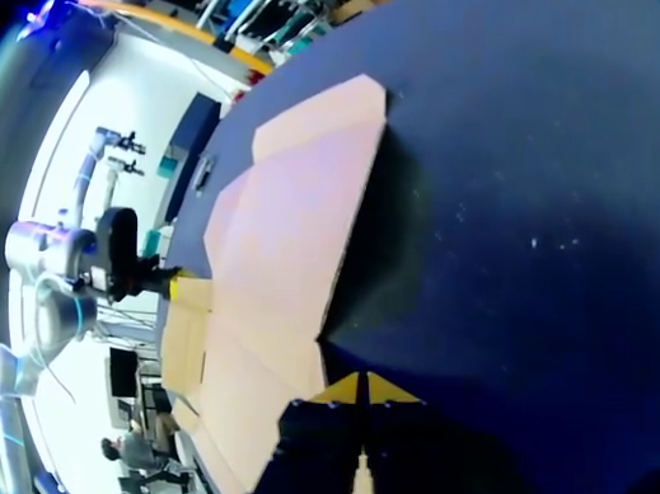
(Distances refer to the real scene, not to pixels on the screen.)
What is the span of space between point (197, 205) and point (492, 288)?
0.543 meters

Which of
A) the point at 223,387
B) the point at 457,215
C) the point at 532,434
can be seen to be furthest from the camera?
the point at 223,387

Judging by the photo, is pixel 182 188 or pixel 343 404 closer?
pixel 343 404

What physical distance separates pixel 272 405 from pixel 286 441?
0.112 m

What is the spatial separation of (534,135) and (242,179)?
11.32 inches

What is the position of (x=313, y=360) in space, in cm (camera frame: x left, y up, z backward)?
(1.0, -6.2, -13.8)

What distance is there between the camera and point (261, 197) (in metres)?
0.247

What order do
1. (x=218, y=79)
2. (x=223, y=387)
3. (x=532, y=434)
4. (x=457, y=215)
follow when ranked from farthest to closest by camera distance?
(x=218, y=79) > (x=223, y=387) > (x=457, y=215) > (x=532, y=434)

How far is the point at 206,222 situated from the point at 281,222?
0.827 ft

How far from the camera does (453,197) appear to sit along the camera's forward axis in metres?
0.109

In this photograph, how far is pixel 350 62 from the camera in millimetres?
227

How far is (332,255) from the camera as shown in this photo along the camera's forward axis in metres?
0.149

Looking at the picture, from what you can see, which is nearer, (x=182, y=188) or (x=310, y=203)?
(x=310, y=203)

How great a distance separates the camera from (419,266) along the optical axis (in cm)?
11.2

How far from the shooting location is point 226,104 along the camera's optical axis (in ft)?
9.721

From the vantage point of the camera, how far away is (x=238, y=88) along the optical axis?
9.798ft

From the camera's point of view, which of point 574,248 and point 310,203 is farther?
point 310,203

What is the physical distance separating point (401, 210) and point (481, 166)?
45 millimetres

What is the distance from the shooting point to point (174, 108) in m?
2.527

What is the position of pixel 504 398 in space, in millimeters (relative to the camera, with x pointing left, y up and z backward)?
(-61, -53, -68)

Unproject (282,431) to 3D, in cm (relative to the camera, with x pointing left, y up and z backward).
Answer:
(1.6, -5.4, -6.5)

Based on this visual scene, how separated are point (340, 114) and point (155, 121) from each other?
11.083 feet

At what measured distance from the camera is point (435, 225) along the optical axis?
0.112 m
